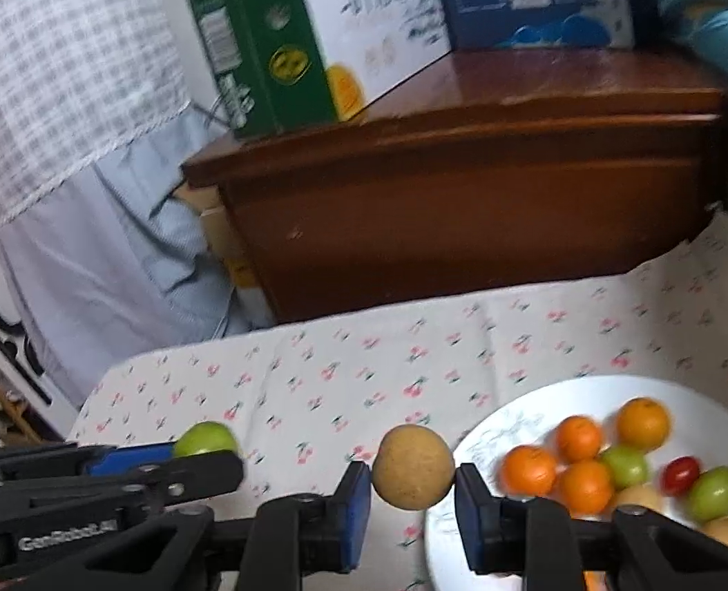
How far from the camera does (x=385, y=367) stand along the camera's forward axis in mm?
399

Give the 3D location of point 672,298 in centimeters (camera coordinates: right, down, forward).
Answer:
(23.6, -0.3, 34.6)

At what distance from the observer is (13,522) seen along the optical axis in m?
0.109

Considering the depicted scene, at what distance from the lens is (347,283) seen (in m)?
0.516

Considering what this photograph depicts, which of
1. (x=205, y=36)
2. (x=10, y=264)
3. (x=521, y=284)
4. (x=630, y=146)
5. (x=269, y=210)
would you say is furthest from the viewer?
(x=10, y=264)

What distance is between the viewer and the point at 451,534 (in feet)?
0.837

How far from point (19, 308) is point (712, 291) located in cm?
92.4

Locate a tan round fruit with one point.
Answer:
[415, 467]

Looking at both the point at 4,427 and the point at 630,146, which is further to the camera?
the point at 4,427

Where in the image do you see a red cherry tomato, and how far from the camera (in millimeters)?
(681, 473), 229 millimeters

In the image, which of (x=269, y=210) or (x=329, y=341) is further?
(x=269, y=210)

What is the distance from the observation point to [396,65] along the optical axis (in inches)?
18.98

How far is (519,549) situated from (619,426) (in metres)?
0.219

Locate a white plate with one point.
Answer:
[461,566]

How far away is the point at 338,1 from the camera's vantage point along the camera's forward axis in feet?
1.246

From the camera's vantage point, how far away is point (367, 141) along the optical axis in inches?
15.85

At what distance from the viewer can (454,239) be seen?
449 millimetres

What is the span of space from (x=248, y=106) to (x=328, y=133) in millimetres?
79

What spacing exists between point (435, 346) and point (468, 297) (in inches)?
2.39

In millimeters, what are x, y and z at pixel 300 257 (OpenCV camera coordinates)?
(-63, -39, 513)
